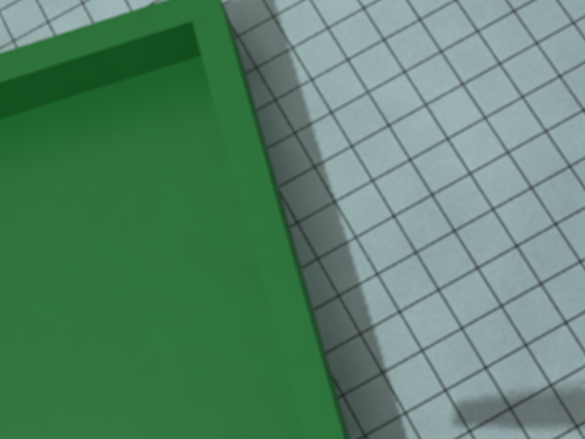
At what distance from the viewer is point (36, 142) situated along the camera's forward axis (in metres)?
0.212

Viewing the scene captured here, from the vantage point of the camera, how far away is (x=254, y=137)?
18.9cm

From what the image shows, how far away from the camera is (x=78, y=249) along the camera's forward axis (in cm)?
20.2

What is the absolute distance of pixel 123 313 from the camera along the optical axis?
0.197 m

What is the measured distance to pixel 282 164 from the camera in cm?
20.5

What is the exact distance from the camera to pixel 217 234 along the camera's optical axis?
0.653 feet

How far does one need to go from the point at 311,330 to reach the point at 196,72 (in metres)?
0.070

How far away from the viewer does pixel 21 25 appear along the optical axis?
225 mm

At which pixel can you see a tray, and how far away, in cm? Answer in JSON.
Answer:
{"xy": [38, 371], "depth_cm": 19.6}

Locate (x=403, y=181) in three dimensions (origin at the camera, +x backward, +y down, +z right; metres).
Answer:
(-0.200, -0.008, 0.024)

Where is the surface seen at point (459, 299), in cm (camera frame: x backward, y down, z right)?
(-19.0, 1.7, 3.4)

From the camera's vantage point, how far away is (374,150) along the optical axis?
0.203 metres
